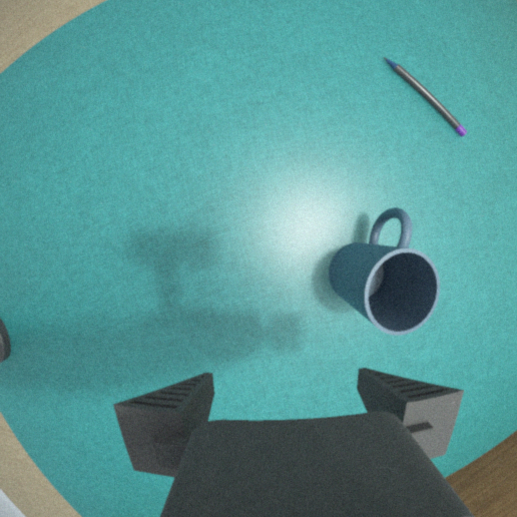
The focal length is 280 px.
The fingertips would draw level with the marker after a forward move of 13.4 cm.
From the fingertips, the distance to the mug comes to 17.9 cm.
The axial distance from the jaws to the spot at pixel <13, 232> is 14.1 cm.
The off-center distance of the marker from the gripper centerline is 19.2 cm right.
